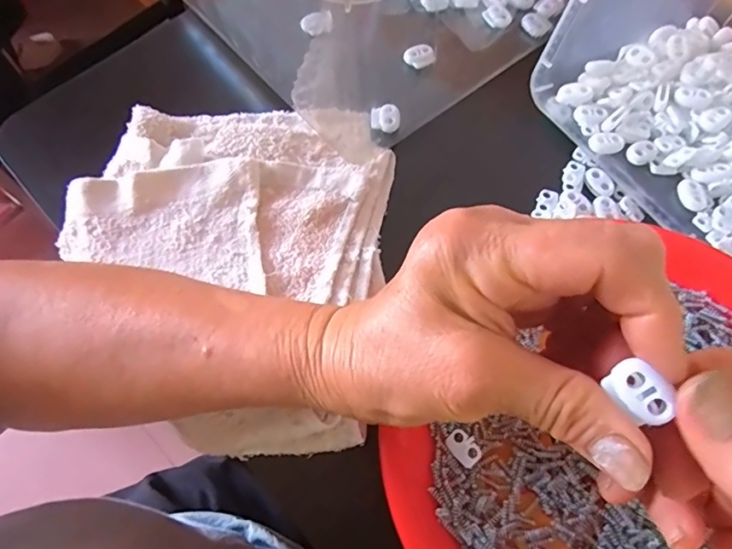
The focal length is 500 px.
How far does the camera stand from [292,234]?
0.994ft

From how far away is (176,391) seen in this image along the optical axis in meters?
0.216

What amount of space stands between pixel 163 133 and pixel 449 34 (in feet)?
0.721

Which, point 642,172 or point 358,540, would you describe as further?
point 358,540

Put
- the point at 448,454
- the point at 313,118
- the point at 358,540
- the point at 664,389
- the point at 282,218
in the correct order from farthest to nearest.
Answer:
the point at 358,540 > the point at 313,118 > the point at 282,218 > the point at 448,454 > the point at 664,389

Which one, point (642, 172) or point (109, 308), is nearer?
point (109, 308)

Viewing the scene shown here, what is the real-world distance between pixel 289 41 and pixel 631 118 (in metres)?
0.228

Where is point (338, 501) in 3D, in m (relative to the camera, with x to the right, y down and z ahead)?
(-0.030, 0.249, 0.549)

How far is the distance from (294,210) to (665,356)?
0.218 m

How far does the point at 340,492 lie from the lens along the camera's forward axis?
1.811ft

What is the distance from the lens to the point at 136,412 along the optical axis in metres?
0.229

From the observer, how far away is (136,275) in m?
0.254

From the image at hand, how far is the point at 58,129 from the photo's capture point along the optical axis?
377mm

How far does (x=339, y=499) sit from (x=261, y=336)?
0.408m

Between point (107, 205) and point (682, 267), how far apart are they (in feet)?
1.121

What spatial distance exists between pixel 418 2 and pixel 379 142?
146 mm

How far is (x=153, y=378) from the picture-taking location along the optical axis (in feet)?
0.712

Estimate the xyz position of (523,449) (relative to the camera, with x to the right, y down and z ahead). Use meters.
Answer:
(0.081, 0.091, 0.259)

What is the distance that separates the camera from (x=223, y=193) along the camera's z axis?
0.308 meters

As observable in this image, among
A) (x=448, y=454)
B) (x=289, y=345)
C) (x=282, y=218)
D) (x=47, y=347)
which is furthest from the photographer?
(x=282, y=218)

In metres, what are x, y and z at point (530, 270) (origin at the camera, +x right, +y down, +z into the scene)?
(0.049, -0.001, 0.151)

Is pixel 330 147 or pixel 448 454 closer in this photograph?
pixel 448 454

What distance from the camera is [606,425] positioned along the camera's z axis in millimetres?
155
